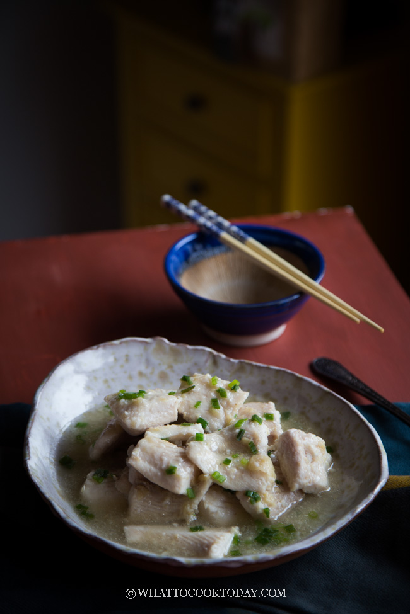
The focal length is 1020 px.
The distance of the wooden chopstick at pixel (259, 254) from the white ceramic bowl at pixel (164, 373) is about 6.1 inches.
The vector from the spot at (385, 511) to the spot at (270, 378) has a length of 5.4 inches.
From the viewpoint of this photo, the wooden chopstick at pixel (259, 254) is 34.7 inches away.
Measured in 3D, the distance from the spot at (295, 63) to the spot at (2, 395) is 27.4 inches.
Of the white ceramic bowl at pixel (164, 373) and the spot at (295, 63), nearest the camera position is the white ceramic bowl at pixel (164, 373).
